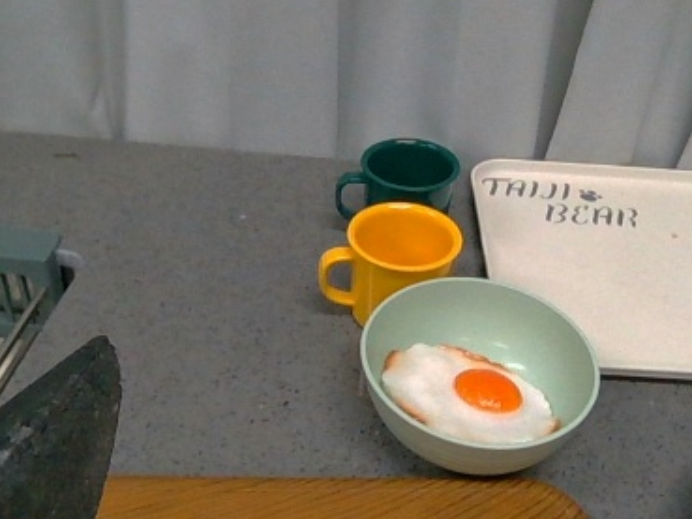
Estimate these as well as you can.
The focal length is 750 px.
[request] Can you tell how far the spot at column 409, row 409 is from the camera?
[reply] 425 millimetres
[request] what is distance of the spot at column 64, row 340 to the camera
[reply] 507 millimetres
[request] how far away is the spot at column 229, row 471 from the camera in this shot
[reply] 422 millimetres
[request] Which is the far one, the spot at column 240, row 486 or the spot at column 460, row 8?
[reply] the spot at column 460, row 8
